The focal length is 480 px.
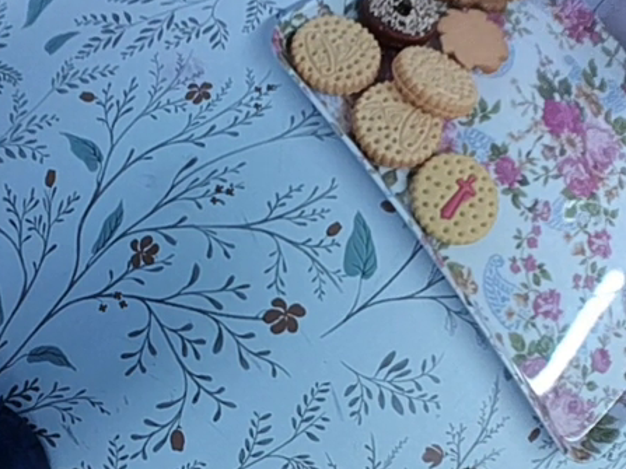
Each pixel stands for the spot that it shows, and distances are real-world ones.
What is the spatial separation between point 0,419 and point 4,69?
20.3 centimetres

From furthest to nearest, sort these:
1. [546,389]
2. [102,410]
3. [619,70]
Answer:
[619,70], [546,389], [102,410]

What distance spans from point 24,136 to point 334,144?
17.2cm

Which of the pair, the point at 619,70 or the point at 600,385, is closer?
the point at 600,385

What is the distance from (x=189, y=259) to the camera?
0.742 ft

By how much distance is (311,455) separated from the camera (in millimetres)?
213

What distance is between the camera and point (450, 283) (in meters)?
0.236

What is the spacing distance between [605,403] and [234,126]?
0.855 feet

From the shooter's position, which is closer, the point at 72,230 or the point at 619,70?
the point at 72,230

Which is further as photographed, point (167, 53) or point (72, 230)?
point (167, 53)

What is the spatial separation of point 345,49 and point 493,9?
105 mm

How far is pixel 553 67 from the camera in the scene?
0.885ft

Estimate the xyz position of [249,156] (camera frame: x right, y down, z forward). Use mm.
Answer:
(-32, -40, 240)

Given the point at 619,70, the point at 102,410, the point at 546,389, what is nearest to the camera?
the point at 102,410

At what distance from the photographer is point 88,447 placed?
20.2 cm

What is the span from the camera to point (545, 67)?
0.269 m

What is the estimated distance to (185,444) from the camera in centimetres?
20.8

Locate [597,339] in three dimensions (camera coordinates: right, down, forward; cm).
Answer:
(16.4, 5.7, 23.7)

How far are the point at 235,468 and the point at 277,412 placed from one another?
0.114 ft

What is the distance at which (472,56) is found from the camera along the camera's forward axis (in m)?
0.248

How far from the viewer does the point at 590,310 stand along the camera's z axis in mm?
240

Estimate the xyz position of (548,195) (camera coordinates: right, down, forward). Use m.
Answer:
(0.134, -0.023, 0.250)

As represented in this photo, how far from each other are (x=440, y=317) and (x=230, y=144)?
5.43 inches
